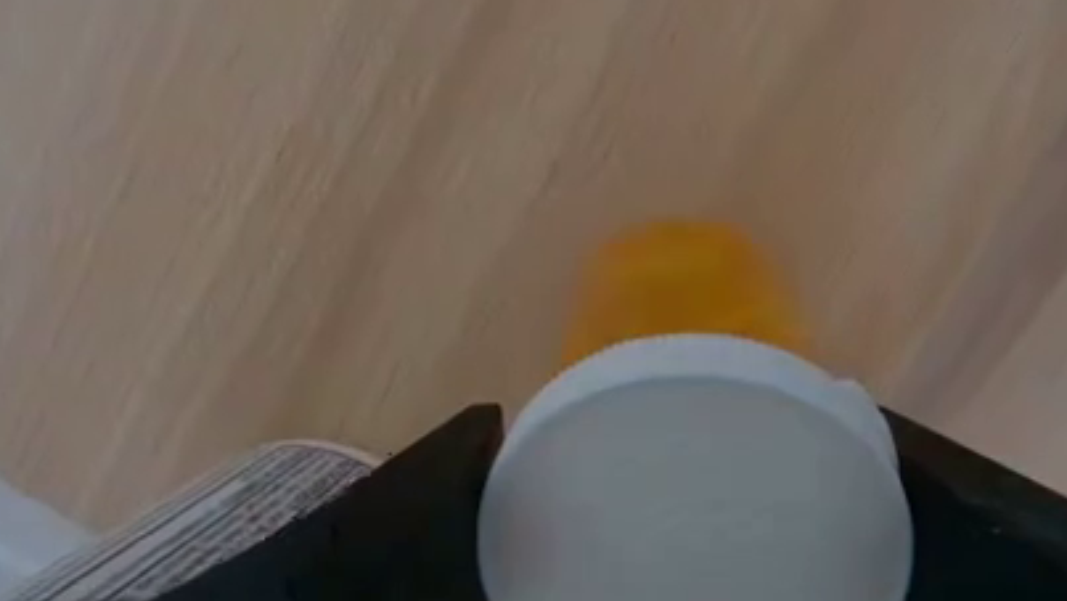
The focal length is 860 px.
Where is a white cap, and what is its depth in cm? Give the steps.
Pixel: (695, 512)
Edge pixels: (480, 540), (909, 540)
Apparent size = 909 − 480 = 429 px
Actual size ≈ 4.3 cm
Depth = focal length × actual size ÷ apparent size = 860 × 4.3 ÷ 429 = 8.6 cm
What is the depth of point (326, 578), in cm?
6.3
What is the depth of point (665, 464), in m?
0.08
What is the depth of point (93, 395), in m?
0.17
